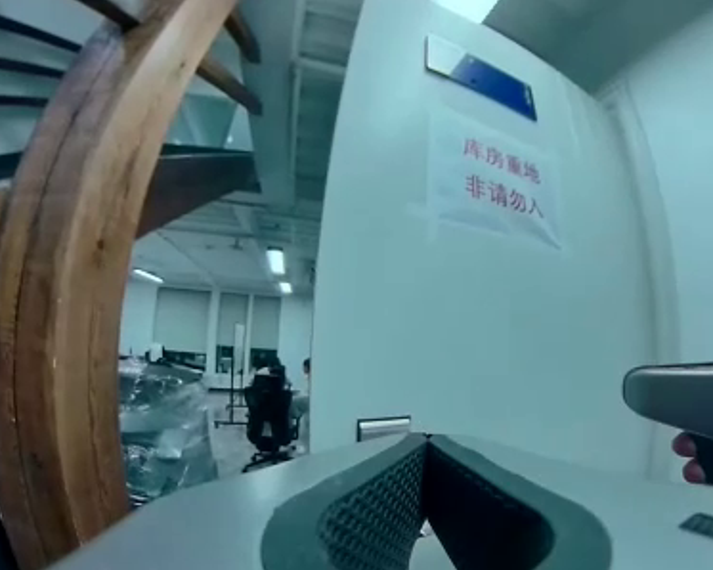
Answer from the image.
From where this photo was taken, how far away is the point at (299,90) (cm)? Just the number. 123.6
Based on this photo, what's the distance between the point at (662,473) and the point at (547,201) (cm)? Just the number. 80.3
Quick one: how much further out is the point at (306,94) than the point at (547,201) (cm)? Just the number. 103.3
How far apart are the point at (373,77) and the point at (346,184) in real space, point to point (cm)? Just the number. 21.1
Where along the depth axis is the point at (662,473), counting from the camera (cm)? Just the number. 40.7
Quick check: how far is the point at (299,90) from the point at (174,421) (cm)? Just the number. 140.0
